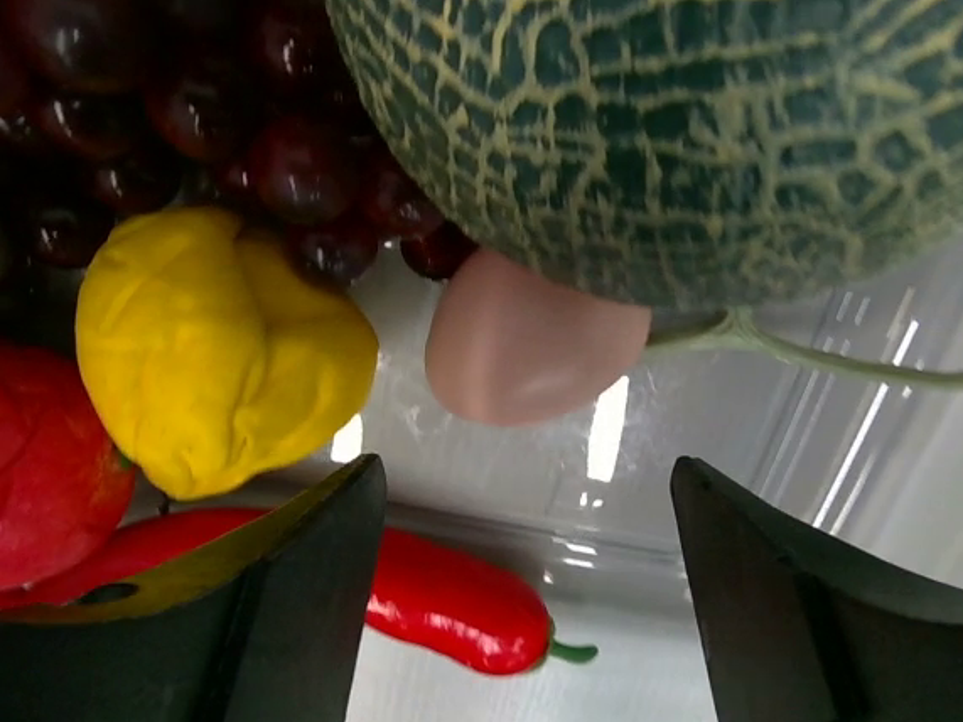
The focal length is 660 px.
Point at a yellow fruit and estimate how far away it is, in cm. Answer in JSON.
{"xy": [223, 368], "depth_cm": 13.0}
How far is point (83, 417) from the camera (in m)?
0.155
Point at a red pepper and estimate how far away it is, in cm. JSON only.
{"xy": [444, 601], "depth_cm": 19.2}
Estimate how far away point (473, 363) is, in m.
0.148
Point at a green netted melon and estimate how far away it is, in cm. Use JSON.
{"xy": [699, 145], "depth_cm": 6.4}
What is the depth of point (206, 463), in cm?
13.8
